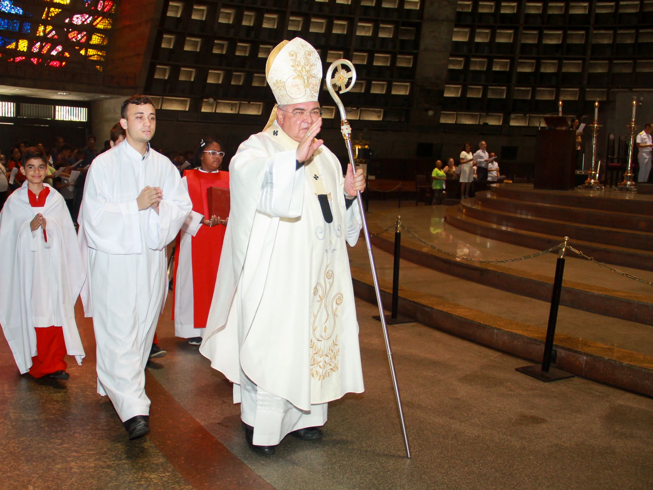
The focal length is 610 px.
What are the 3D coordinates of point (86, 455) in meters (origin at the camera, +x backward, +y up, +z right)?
(-2.86, -0.99, -1.14)

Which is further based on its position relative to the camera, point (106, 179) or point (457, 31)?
point (457, 31)

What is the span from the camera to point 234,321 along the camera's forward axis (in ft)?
9.95

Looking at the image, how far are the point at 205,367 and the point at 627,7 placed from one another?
59.1 ft

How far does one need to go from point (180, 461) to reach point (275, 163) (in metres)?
1.45

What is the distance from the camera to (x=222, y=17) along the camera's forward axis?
16838 millimetres

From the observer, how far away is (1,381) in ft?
12.4

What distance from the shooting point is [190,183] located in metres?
4.67

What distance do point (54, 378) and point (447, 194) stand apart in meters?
13.2

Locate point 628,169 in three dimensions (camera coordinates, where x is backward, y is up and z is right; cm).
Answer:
(-1056, 129, 519)

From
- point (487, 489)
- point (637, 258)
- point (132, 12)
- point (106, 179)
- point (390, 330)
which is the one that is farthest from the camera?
point (132, 12)

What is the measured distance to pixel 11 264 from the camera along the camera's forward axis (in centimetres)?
395

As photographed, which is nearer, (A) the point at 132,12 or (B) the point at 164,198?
(B) the point at 164,198

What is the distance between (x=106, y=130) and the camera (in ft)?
54.2

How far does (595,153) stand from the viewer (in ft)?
36.4

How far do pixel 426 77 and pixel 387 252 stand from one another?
450 inches

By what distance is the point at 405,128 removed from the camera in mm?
19083

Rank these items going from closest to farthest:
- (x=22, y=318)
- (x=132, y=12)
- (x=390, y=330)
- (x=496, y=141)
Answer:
(x=22, y=318), (x=390, y=330), (x=132, y=12), (x=496, y=141)

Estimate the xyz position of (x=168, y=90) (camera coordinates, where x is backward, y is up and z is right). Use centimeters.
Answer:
(-1673, 426, -437)

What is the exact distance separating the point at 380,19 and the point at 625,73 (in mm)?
7199

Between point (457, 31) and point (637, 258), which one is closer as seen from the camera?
point (637, 258)

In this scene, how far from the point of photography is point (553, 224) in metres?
7.79

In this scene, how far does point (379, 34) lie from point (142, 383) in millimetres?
16964
